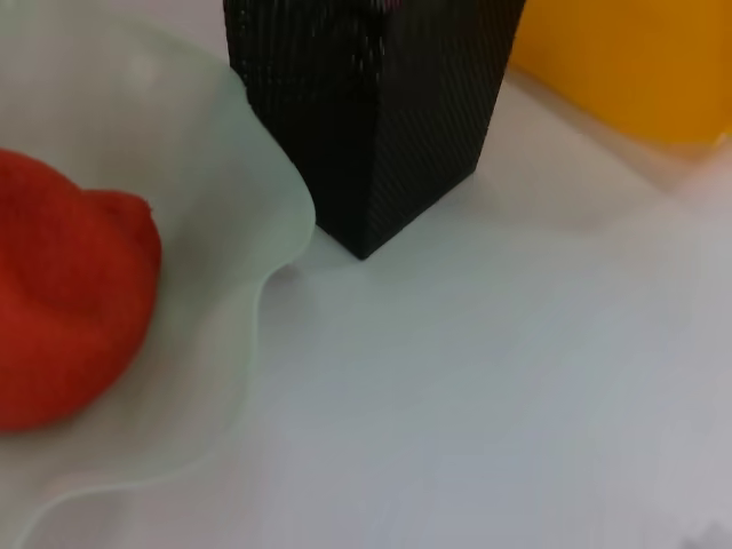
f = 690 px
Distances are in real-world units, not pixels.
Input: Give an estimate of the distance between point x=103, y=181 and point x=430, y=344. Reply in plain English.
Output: That's roughly 13.5 centimeters.
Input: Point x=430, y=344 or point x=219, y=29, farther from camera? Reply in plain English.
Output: Point x=219, y=29 is further.
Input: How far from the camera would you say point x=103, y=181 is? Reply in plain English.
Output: It's about 26.2 centimeters away.
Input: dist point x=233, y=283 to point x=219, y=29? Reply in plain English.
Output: That's roughly 17.8 centimeters.
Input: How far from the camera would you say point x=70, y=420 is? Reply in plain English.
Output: It's about 21.7 centimeters away.
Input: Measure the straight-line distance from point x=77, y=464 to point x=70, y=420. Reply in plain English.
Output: The distance is about 1.5 centimeters.
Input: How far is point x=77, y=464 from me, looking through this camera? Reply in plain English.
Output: Depth: 20.8 centimeters.
